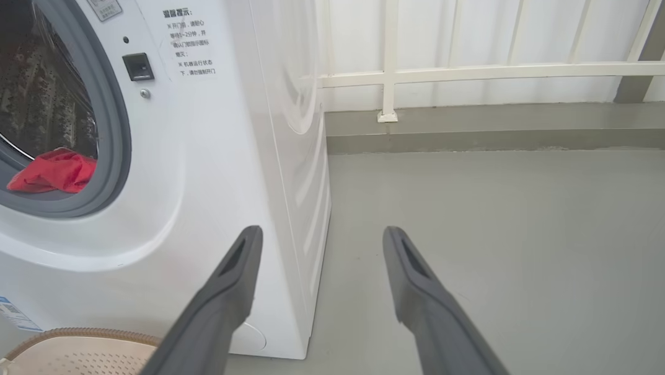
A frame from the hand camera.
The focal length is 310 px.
Prompt: What distance separates the spot at (259, 166) from the camera?
Response: Judging by eye, the spot at (259, 166) is 281 mm from the camera.

Prompt: Please report the distance between the lens and the spot at (406, 136).
Response: Looking through the camera, the spot at (406, 136) is about 1086 mm away.

Prompt: Give the depth of the spot at (569, 203) relative to the camera.
Response: Along the camera's viewing axis, the spot at (569, 203) is 805 mm out.

Prompt: Of the two, the spot at (256, 95) and the spot at (12, 177), which one is farther back?
Response: Comparing the spot at (256, 95) with the spot at (12, 177), the object at greater depth is the spot at (12, 177).

